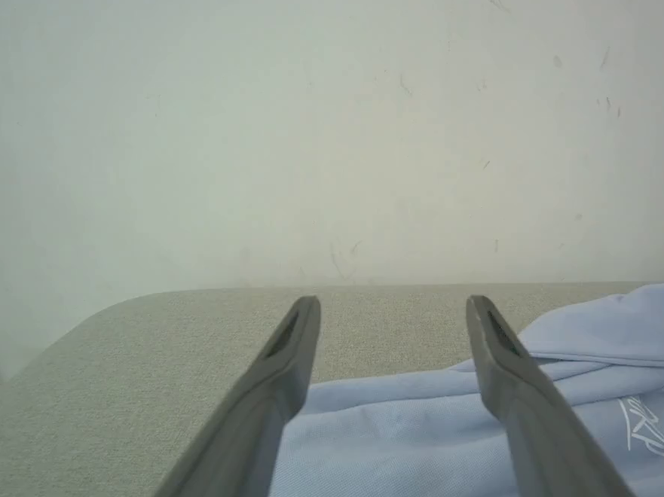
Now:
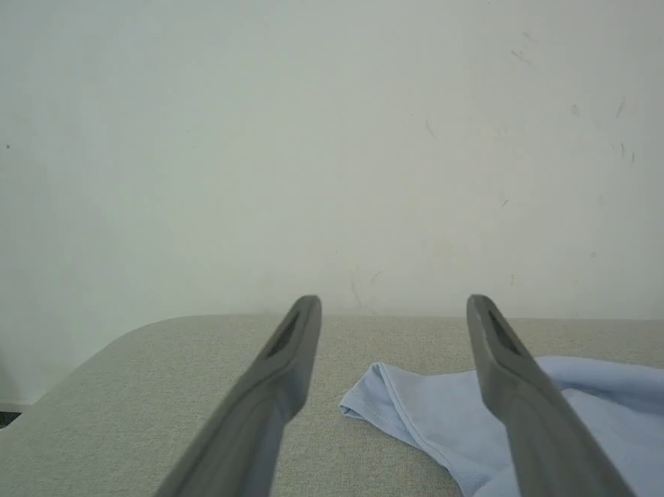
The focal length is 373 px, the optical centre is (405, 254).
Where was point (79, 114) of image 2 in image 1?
[32, 84]
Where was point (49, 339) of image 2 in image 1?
[26, 323]
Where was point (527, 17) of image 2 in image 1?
out of view
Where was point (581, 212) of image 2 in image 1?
[565, 172]
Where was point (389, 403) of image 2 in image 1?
[360, 370]
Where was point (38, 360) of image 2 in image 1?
[17, 344]
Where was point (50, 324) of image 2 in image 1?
[25, 307]
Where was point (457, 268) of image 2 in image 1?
[439, 234]
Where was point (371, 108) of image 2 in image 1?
[341, 65]
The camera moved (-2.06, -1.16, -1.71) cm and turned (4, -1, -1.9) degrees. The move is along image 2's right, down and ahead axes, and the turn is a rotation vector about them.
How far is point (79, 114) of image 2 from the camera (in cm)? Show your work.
In image 1: (32, 84)
Lens distortion: too large to triangulate
Depth ~ 53.0 cm
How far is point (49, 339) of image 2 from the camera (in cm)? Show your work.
In image 1: (26, 323)
Lens distortion: too large to triangulate
Depth ~ 69.1 cm
